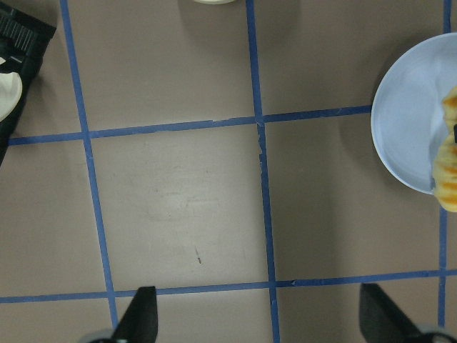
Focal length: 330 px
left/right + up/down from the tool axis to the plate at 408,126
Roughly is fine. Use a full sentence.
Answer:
To aim the arm at the plate at 408,126, jog it 9 in right and 3 in up.
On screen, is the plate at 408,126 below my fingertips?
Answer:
No.
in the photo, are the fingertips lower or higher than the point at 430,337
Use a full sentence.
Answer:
The fingertips are higher in the photo.
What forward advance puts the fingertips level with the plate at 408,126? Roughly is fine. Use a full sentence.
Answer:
Depth-wise, along the approach, the plate at 408,126 lies in front of the fingers by 11 in.
